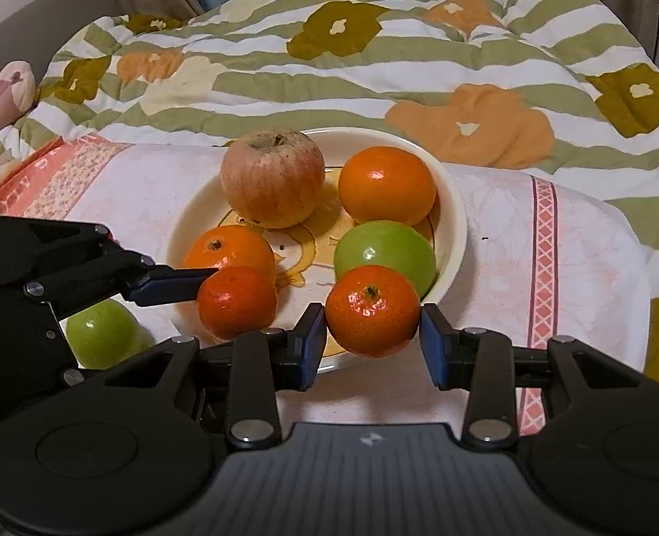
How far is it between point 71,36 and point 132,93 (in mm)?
635

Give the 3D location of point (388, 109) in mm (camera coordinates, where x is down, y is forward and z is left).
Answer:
(-270, 650, -99)

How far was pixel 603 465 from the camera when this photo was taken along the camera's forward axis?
0.04 meters

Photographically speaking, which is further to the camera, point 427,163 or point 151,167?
point 151,167

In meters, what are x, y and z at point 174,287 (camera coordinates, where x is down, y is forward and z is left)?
(0.010, 0.178, 0.072)

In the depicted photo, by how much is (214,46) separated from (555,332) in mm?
1095

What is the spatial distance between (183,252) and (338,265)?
121mm

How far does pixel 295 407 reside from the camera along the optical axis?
0.21m

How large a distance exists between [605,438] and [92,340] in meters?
0.25

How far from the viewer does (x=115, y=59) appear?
972 mm

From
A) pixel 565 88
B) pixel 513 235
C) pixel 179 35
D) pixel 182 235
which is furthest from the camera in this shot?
pixel 179 35

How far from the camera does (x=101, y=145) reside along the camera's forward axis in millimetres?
458

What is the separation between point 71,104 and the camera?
907mm

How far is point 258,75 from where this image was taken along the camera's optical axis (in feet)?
2.60

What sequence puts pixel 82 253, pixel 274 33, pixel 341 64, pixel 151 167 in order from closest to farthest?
pixel 82 253, pixel 151 167, pixel 341 64, pixel 274 33

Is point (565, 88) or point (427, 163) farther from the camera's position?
point (565, 88)

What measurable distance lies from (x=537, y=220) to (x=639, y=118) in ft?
1.67

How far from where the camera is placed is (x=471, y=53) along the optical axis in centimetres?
66.2

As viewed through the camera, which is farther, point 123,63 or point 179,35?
point 179,35

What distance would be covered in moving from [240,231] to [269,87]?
646 mm

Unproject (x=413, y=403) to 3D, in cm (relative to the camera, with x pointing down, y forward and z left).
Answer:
(7.2, 20.2, -4.2)

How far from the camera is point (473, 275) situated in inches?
9.42

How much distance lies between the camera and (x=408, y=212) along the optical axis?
234 mm
